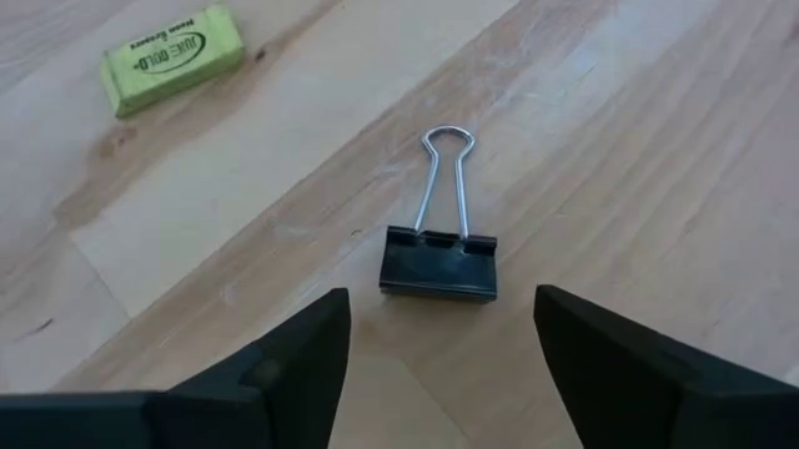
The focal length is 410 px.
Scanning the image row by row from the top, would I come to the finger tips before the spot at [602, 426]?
yes

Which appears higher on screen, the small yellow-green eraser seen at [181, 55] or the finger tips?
the small yellow-green eraser seen at [181, 55]

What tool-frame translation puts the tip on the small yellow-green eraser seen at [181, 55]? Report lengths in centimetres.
8.0 cm to the left; 6.3 cm up; 4.0 cm forward

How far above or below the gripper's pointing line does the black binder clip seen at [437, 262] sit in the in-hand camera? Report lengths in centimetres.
1.0 cm up

